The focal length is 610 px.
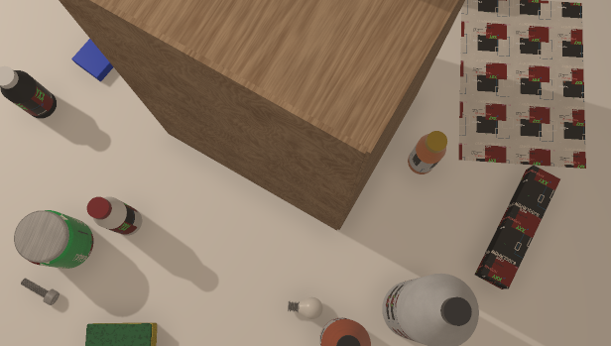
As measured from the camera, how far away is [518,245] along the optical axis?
931 millimetres

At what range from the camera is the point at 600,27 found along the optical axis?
1.046m

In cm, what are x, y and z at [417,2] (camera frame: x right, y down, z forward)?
(9.3, -14.3, 50.9)

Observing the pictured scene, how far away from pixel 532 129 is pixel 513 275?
0.251 metres

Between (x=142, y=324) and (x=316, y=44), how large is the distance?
58.0cm

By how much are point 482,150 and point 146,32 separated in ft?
2.153

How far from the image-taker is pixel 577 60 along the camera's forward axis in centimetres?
103.3

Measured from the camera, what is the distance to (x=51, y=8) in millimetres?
1059

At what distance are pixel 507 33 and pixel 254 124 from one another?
2.060 feet

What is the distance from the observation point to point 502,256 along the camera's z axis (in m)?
0.927

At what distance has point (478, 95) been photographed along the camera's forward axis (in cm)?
102.1

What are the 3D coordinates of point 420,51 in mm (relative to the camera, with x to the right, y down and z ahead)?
(94, -100, 500)

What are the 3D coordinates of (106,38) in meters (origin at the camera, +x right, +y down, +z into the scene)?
(-0.196, -0.133, 0.606)

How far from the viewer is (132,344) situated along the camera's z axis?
90.2cm

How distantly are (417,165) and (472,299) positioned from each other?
0.293m

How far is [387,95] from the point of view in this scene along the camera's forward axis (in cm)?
49.2

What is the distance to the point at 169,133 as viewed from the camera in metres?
0.999
